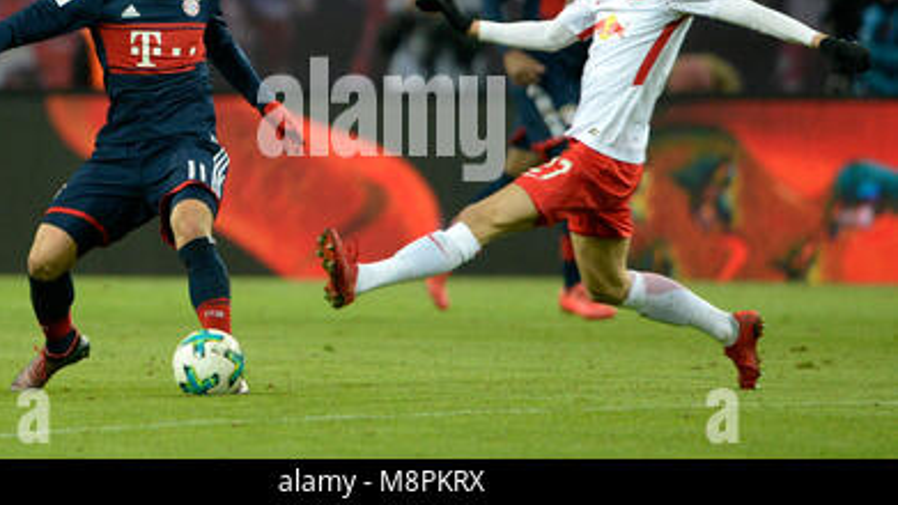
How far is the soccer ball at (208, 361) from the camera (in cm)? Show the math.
Edges: (171, 361), (245, 361)
Physical size ≈ 28.2 cm
Apparent size = 245 − 171 = 74 px
Focal length ≈ 3840 px
Depth = focal length × physical size ÷ apparent size = 3840 × 28.2 ÷ 74 = 1463.4 cm
